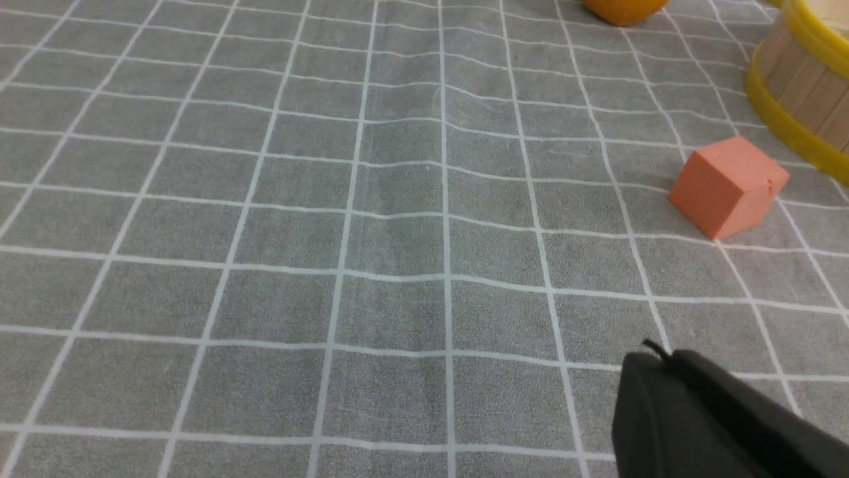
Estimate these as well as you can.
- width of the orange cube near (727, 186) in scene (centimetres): 5
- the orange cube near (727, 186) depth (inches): 12
